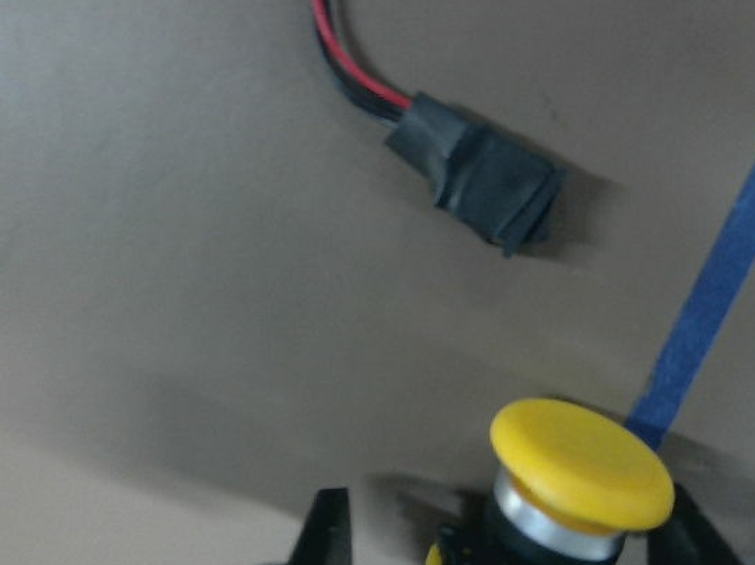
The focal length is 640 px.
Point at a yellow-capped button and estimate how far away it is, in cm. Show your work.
Pixel: (575, 464)
Edges: (495, 417), (666, 519)
Size in pixels = √((666 - 495)² + (519 - 417)²) = 199 px
Actual size ≈ 3.7 cm
Distance from the camera = focal length × actual size / size in pixels = 640 × 3.7 / 199 = 11.9 cm
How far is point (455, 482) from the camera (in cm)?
15.5
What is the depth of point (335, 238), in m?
0.146
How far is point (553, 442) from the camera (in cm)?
12.6
